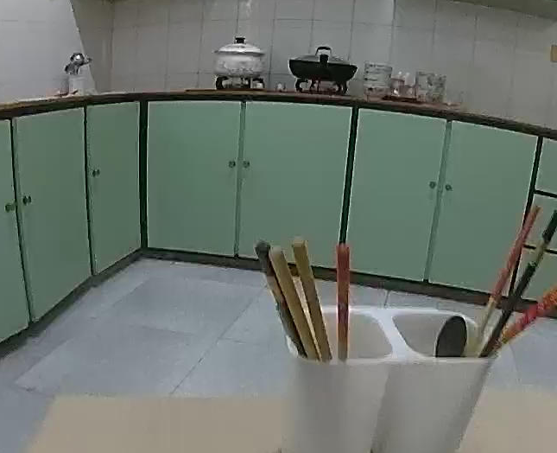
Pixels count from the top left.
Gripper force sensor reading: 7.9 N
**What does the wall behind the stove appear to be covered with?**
Pale, glossy tiles.

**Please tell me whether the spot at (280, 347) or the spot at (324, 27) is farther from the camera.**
spot at (324, 27)

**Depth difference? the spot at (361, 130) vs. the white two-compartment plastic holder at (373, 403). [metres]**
1.73

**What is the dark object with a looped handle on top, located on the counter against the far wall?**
It is a dark cooking pan with a lid.

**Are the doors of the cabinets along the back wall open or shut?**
They are shut.

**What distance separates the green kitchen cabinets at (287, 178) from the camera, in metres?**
2.21

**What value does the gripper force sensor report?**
The gripper force sensor reports 7.9 N.

